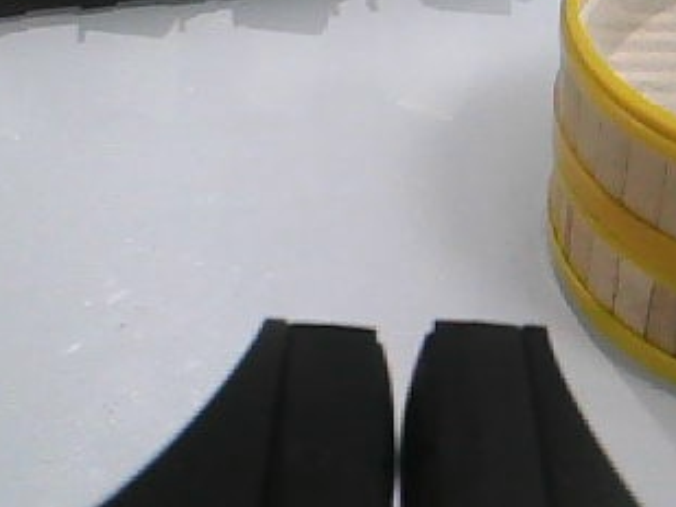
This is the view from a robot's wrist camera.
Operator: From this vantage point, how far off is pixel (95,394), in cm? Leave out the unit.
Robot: 47.5
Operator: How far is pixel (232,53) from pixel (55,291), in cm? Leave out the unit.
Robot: 20.5
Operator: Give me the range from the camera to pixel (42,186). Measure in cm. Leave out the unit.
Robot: 57.6
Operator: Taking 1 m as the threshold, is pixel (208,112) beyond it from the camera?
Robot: No
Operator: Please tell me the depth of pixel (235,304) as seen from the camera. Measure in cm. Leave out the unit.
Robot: 50.5
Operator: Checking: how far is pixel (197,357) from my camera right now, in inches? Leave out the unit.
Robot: 19.1
